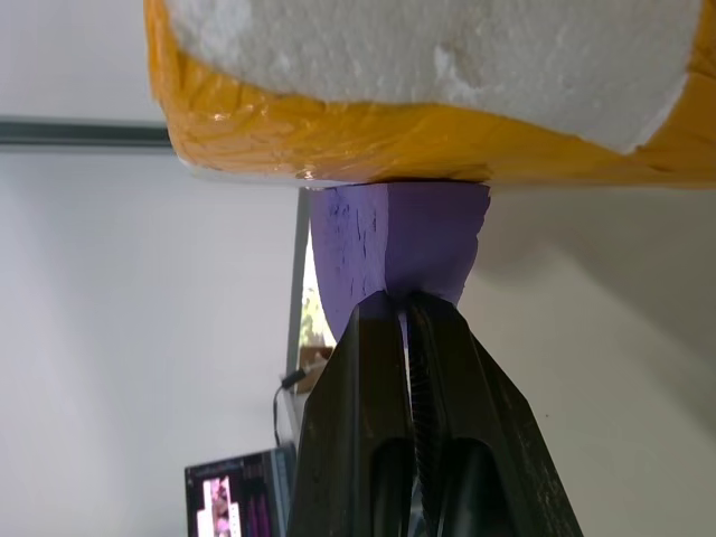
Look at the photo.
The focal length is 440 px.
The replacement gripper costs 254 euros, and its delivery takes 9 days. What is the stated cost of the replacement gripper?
The replacement gripper costs 254 euros.
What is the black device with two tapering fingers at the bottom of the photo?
A gripper
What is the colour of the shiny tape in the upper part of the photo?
The tape is yellowish orange.
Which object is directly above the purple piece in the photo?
A whitish block with taped edges
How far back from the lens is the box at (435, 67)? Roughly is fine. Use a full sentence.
Relative to the camera, the box at (435, 67) sits at a depth of 5 cm.
